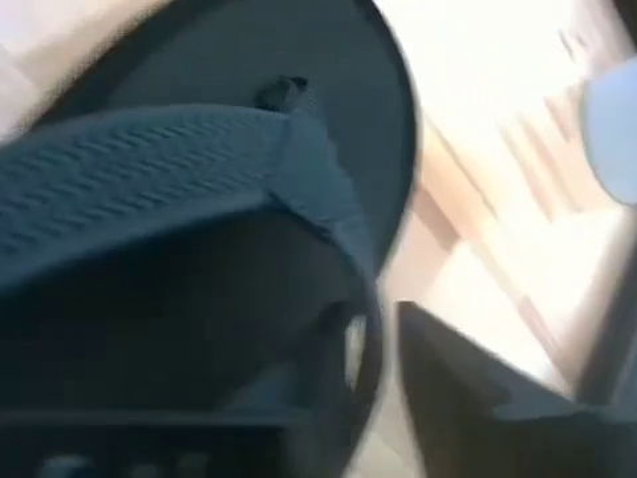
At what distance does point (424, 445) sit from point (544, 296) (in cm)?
19.0

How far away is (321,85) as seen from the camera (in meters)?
0.165

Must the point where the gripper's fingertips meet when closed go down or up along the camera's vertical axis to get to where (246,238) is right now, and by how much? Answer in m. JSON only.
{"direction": "up", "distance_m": 0.019}

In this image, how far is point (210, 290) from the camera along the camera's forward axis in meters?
0.133

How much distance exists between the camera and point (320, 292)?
0.476ft

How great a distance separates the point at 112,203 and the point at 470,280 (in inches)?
7.03

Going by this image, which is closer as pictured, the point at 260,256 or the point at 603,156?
the point at 260,256

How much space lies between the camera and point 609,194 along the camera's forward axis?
10.95 inches

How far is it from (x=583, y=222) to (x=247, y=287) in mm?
230

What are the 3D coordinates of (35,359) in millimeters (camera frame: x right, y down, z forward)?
(-74, 32, 115)

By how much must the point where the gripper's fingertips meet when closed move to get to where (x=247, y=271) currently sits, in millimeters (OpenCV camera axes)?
(-37, -9, 28)

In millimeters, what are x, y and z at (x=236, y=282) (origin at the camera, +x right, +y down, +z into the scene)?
(-25, 14, 136)

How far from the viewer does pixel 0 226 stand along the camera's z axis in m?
0.068

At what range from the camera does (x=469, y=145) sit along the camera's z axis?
0.726 feet

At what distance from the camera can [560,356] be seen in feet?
0.780

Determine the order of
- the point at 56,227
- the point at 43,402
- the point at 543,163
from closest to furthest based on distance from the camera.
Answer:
the point at 56,227 < the point at 43,402 < the point at 543,163

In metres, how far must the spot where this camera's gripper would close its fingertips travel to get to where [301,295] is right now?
0.041

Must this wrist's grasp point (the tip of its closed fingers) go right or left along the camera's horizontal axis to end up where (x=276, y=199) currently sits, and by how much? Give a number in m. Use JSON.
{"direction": "left", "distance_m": 0.023}

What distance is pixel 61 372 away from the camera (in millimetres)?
118

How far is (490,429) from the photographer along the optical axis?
5.5cm

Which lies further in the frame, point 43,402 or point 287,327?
point 287,327

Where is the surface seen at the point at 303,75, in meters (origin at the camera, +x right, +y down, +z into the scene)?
(-0.006, -0.061, 0.161)

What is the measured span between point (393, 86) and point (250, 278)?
4.06 inches

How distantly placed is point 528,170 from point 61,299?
0.236 m

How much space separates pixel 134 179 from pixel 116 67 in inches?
2.98

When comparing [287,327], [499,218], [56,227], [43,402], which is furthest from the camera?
[499,218]

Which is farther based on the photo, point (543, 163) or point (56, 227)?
point (543, 163)
